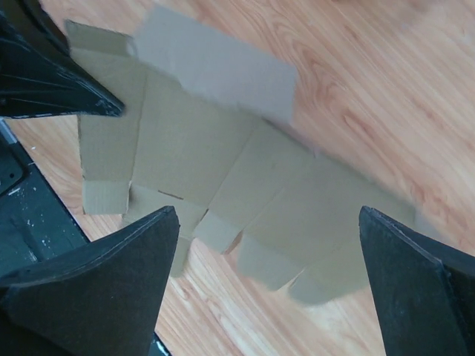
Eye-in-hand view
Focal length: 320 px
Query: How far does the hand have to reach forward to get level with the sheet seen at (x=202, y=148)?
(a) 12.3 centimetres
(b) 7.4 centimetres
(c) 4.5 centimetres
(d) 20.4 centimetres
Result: a
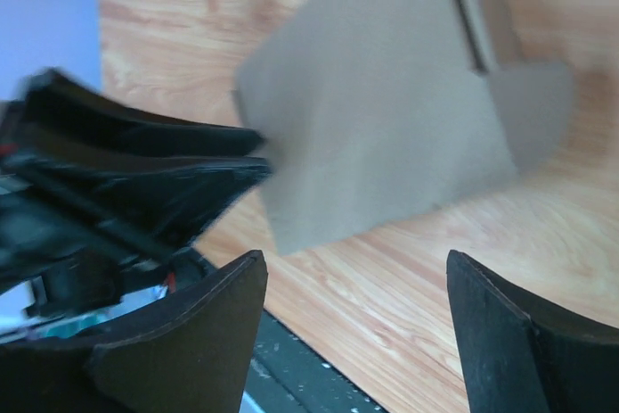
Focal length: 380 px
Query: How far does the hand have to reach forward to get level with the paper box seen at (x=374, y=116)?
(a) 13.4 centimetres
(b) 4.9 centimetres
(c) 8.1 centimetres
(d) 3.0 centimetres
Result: c
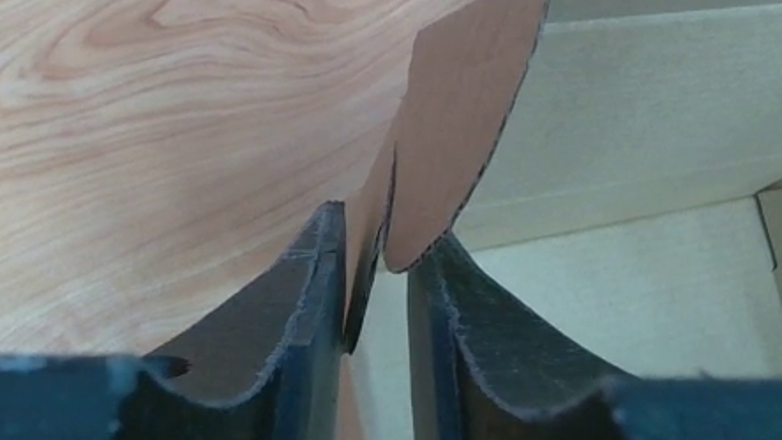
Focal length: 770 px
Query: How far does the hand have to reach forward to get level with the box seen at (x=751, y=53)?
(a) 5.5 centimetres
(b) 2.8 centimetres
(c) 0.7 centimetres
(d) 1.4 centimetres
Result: b
